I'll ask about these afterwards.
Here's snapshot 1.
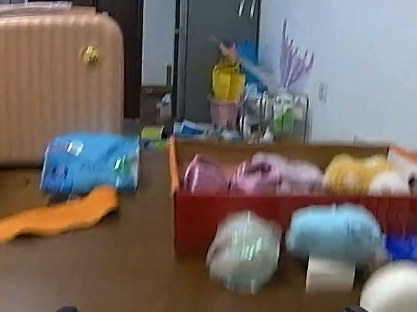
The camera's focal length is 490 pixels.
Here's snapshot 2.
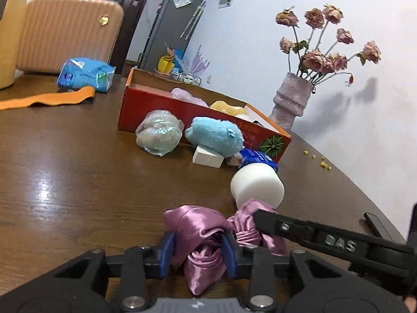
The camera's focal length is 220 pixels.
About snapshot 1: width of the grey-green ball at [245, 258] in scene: 6.0 cm
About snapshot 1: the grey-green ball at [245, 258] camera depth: 41.2 cm
